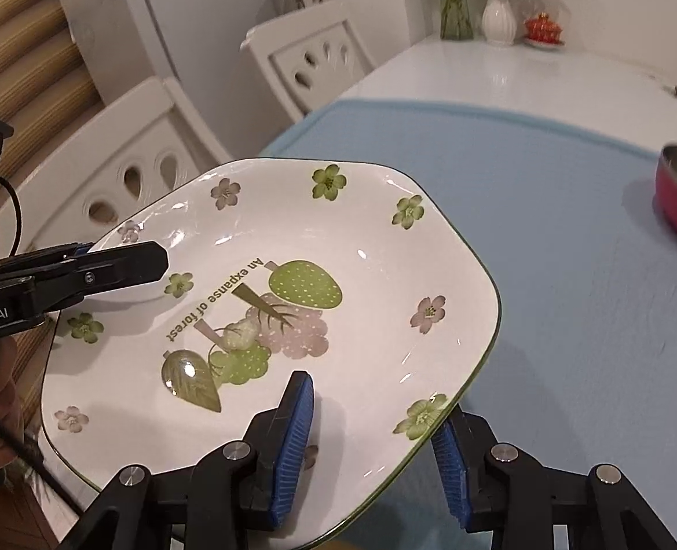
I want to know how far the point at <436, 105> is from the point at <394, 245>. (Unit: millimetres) 378 mm
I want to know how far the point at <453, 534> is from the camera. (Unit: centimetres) 14.0 cm
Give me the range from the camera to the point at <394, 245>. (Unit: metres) 0.162 m
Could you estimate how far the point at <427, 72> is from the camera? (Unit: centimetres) 58.0 cm
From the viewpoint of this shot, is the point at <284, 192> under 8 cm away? no
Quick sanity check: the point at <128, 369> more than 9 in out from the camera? no
